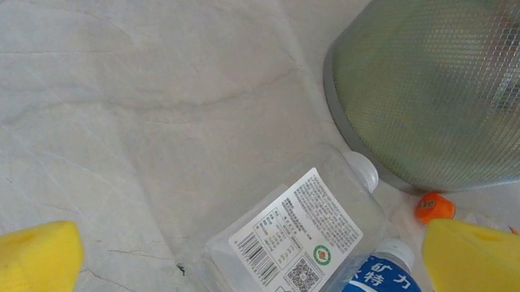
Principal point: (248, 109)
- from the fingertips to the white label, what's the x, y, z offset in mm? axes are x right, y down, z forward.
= (29, 51, 126)
